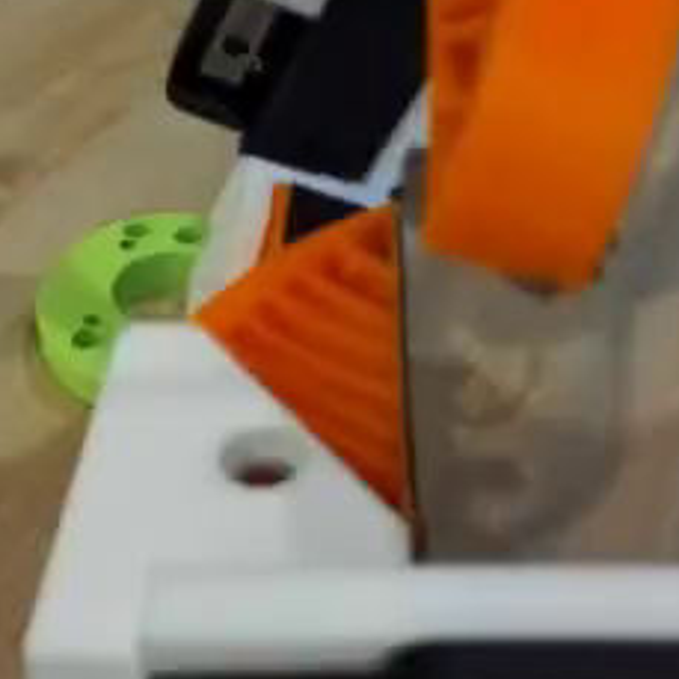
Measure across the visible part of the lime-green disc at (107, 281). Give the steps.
Real size ≈ 3.5 cm
Endpoints: (70, 249), (144, 313)
Size in pixels = √((144 - 70)² + (313 - 249)²) = 98 px
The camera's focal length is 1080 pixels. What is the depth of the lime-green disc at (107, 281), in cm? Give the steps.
Distance from the camera = focal length · real size / size in pixels = 1080 · 3.5 / 98 = 38.6 cm
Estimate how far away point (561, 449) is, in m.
0.360
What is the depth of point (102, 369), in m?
0.347
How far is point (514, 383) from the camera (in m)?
0.382
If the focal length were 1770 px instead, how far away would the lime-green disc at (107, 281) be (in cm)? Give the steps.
Distance from the camera = focal length · real size / size in pixels = 1770 · 3.5 / 98 = 63.2 cm
